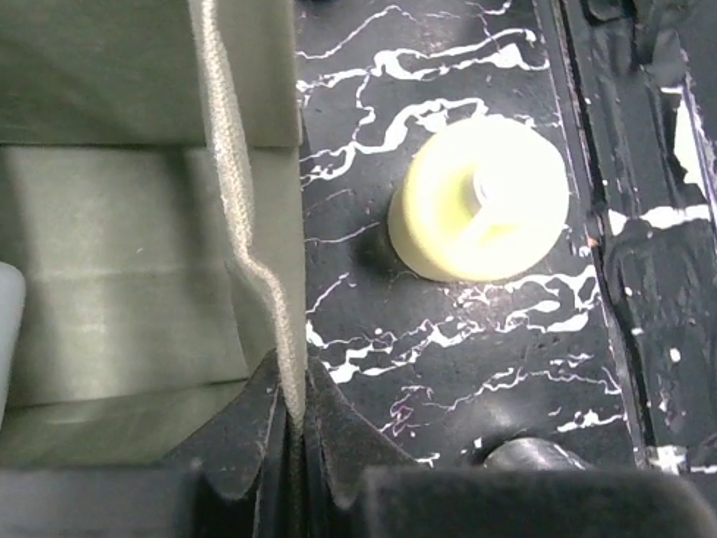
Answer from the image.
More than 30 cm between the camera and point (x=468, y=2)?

yes

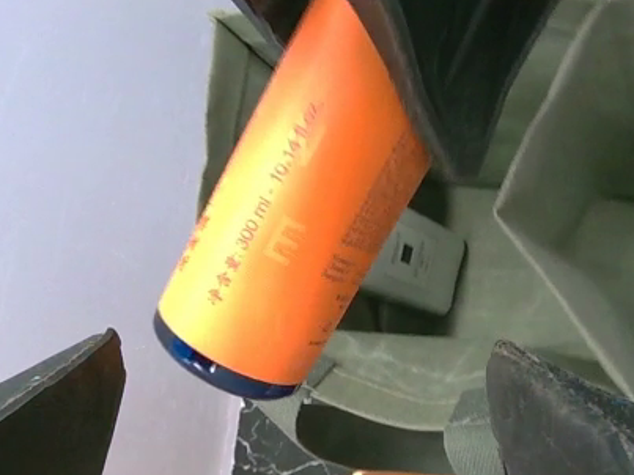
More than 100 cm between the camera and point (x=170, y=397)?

no

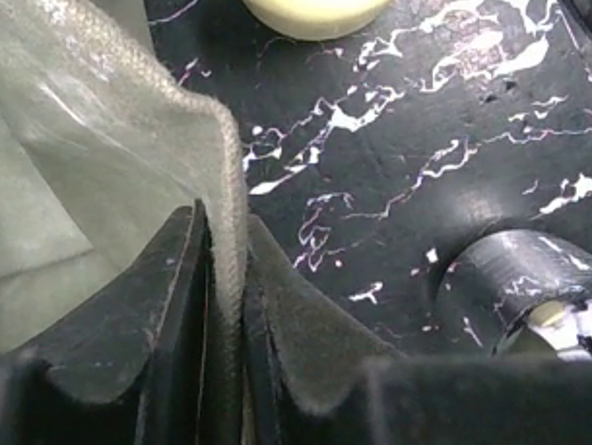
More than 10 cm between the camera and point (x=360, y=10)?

yes

